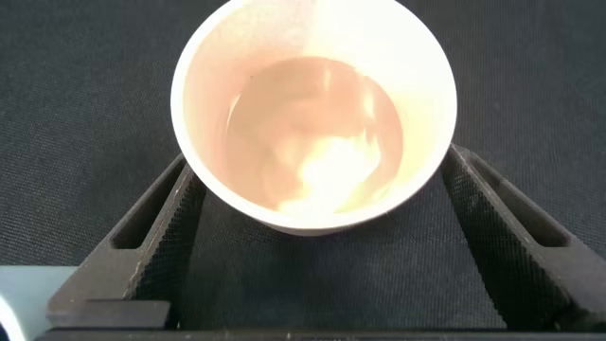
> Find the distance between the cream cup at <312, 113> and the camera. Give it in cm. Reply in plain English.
It's 12.9 cm away.
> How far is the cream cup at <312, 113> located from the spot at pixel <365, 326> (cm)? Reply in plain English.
Close to 10.5 cm.
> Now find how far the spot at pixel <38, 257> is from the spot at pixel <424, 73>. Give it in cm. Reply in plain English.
roughly 20.4 cm
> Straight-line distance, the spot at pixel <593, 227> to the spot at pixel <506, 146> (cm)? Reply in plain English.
Roughly 5.8 cm.
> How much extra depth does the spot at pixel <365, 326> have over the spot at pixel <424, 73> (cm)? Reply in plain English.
4.9 cm, approximately.
